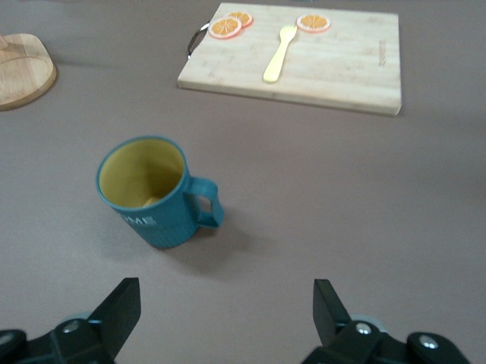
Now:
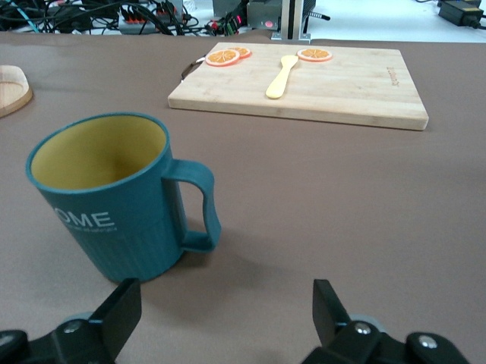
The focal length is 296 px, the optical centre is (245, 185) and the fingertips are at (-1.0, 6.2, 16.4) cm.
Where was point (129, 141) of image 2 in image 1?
[156, 154]
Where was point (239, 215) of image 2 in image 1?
[238, 195]
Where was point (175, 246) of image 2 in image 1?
[193, 225]
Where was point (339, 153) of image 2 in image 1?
[321, 139]
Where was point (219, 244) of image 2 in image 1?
[223, 221]
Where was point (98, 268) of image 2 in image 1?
[144, 239]
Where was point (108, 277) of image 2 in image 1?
[151, 244]
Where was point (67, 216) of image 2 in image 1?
[126, 217]
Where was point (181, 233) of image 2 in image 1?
[196, 216]
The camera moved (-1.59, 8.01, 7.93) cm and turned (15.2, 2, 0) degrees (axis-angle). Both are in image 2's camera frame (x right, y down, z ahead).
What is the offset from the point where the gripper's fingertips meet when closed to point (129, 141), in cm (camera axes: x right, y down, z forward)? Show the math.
Same point in image 1: (156, 154)
Lens distortion: small
Without the rotation = (156, 154) rotated by (-15.2, -2, 0) degrees = (144, 233)
Shift in y = 233 − 141 = 92 px
Pixels from centre = 233 − 185 = 48 px
Depth = (focal length × move down − pixels from centre × move ahead) / shift = (296 × 8.01 − 48 × 7.93) / 92 = (2370.96 − 380.64) / 92 = 1990.32 / 92 = 21.6 cm
Right of the camera = (x − centre x) × depth / focal length = (129 − 245) × 21.6 / 296 = -8.5 cm
Down from the camera = (y − centre y) × depth / focal length = (141 − 185) × 21.6 / 296 = -3.2 cm
Offset = (right, down, depth) − fingertips = (-8.5, -3.2, 21.6) − (-1.0, 6.2, 16.4) = (-7.5, -9.4, 5.2) cm
Between the fingers? no
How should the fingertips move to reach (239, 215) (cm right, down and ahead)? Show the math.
Same point in image 1: (238, 195)
Lens distortion: small
Without the rotation = (238, 195) rotated by (-15.2, -2, 0) degrees = (227, 276)
Shift in y = 276 − 215 = 61 px
Pixels from centre = 276 − 185 = 91 px
Depth = (focal length × move down − pixels from centre × move ahead) / shift = (296 × 8.01 − 91 × 7.93) / 61 = (2370.96 − 721.63) / 61 = 1649.33 / 61 = 27.0 cm
Right of the camera = (x − centre x) × depth / focal length = (239 − 245) × 27.0 / 296 = -0.5 cm
Down from the camera = (y − centre y) × depth / focal length = (215 − 185) × 27.0 / 296 = 2.7 cm
Offset = (right, down, depth) − fingertips = (-0.5, 2.7, 27.0) − (-1.0, 6.2, 16.4) = (0.5, -3.5, 10.6) cm
Between the fingers? no
